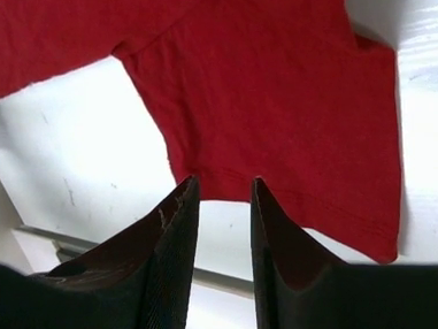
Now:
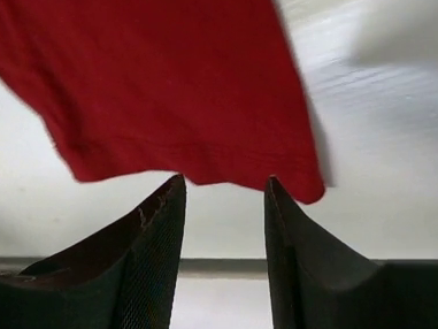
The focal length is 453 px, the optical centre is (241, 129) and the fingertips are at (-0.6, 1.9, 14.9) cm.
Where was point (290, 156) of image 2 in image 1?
[376, 224]
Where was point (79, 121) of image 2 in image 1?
[199, 149]
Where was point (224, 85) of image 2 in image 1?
[337, 156]
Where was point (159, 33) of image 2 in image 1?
[294, 105]
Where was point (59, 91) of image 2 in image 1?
[190, 123]
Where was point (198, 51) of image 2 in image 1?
[323, 126]
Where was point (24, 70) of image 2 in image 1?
[167, 100]
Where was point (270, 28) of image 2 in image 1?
[389, 126]
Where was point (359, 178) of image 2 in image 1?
[428, 254]
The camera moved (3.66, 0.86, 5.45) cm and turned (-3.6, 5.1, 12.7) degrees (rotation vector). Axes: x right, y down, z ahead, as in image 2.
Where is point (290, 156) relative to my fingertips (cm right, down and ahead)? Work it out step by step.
In image 1: (376, 224)
Lens distortion: small
With the camera's turn undone = (376, 224) rotated by (3.6, -5.1, -12.7) degrees = (346, 167)
Parallax in x = 346 - 290 = 56 px
Pixels from centre = 346 - 241 = 105 px
Depth = (focal length * move right - pixels from centre * move ahead) / parallax = (453 * 3.66 - 105 * 5.45) / 56 = (1657.98 - 572.25) / 56 = 1085.73 / 56 = 19.4 cm
Right of the camera = (x - centre x) * depth / focal length = (290 - 241) * 19.4 / 453 = 2.1 cm
Down from the camera = (y - centre y) * depth / focal length = (156 - 129) * 19.4 / 453 = 1.2 cm
Offset = (right, down, depth) - fingertips = (2.1, 1.2, 19.4) - (-0.6, 1.9, 14.9) = (2.7, -0.7, 4.5) cm
Is that point where the fingertips would close? no
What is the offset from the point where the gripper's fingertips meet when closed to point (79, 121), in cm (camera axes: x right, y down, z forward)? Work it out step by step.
In image 1: (199, 149)
Lens distortion: small
With the camera's turn undone = (199, 149) rotated by (3.6, -5.1, -12.7) degrees = (161, 134)
Parallax in x = 161 - 79 = 82 px
Pixels from centre = 161 - 241 = -80 px
Depth = (focal length * move right - pixels from centre * move ahead) / parallax = (453 * 3.66 - (-80) * 5.45) / 82 = (1657.98 - (-436)) / 82 = 2093.98 / 82 = 25.5 cm
Right of the camera = (x - centre x) * depth / focal length = (79 - 241) * 25.5 / 453 = -9.1 cm
Down from the camera = (y - centre y) * depth / focal length = (121 - 129) * 25.5 / 453 = -0.5 cm
Offset = (right, down, depth) - fingertips = (-9.1, -0.5, 25.5) - (-0.6, 1.9, 14.9) = (-8.5, -2.4, 10.6) cm
Is that point where the fingertips would close? no
